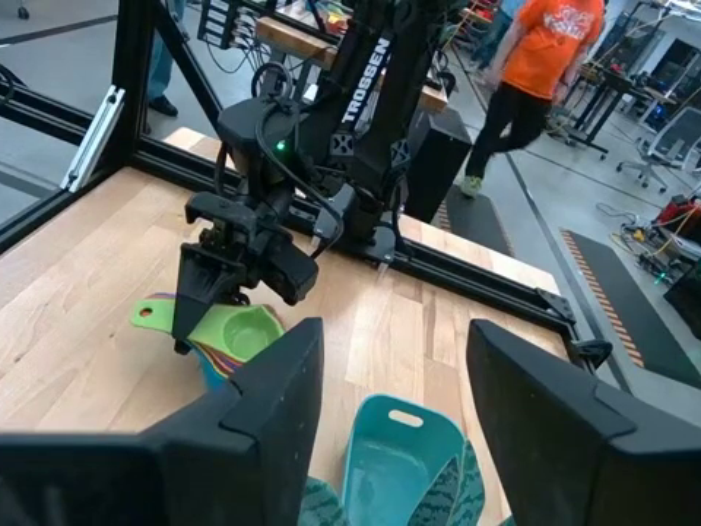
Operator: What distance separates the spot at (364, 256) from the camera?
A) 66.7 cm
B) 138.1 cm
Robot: A
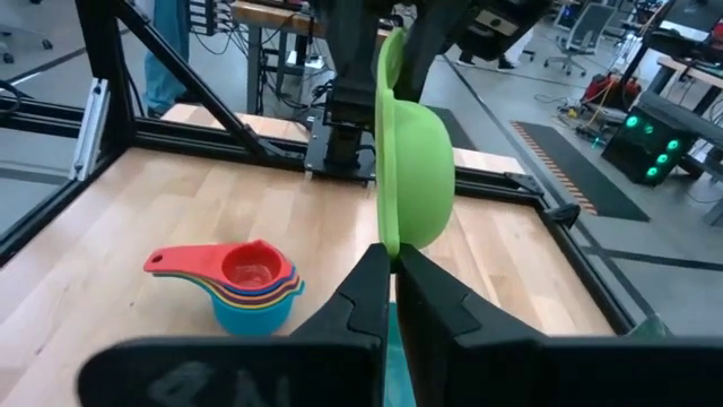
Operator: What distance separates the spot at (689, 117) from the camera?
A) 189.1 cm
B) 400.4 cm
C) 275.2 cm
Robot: C
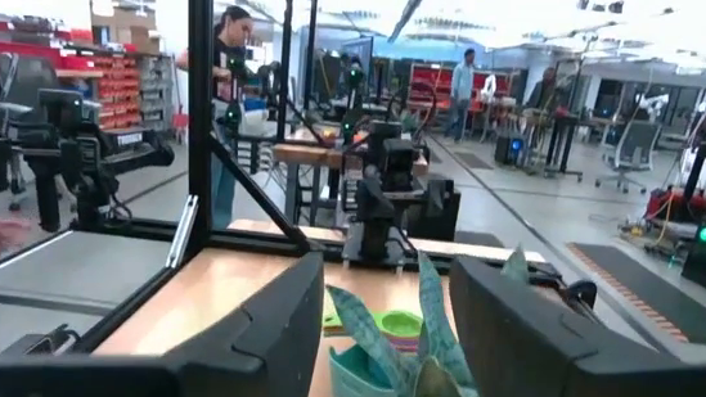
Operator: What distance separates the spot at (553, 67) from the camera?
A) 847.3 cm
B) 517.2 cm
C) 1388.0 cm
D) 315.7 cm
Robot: B
